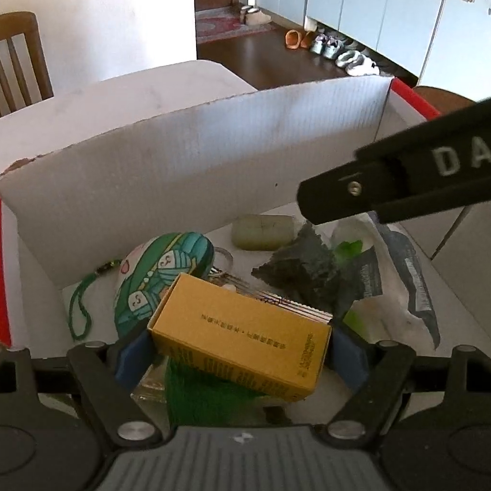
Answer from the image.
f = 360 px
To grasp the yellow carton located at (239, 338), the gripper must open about 4 cm.
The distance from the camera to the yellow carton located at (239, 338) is 14 cm.
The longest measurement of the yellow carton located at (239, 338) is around 7 cm.
